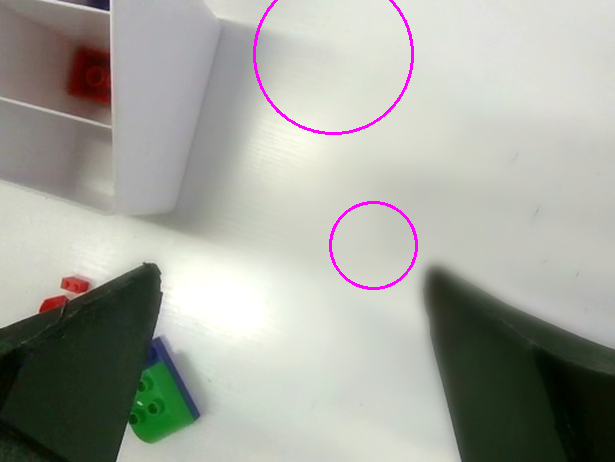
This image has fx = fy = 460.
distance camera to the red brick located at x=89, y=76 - 0.309 m.
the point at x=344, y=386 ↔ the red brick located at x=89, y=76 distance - 0.270 m.
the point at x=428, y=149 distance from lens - 0.291 m.
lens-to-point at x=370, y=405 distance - 0.303 m.
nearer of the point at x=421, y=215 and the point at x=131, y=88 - The point at x=131, y=88.
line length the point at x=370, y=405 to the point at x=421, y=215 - 0.128 m.
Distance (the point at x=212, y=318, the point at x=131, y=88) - 0.163 m.
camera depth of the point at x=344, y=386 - 0.306 m.
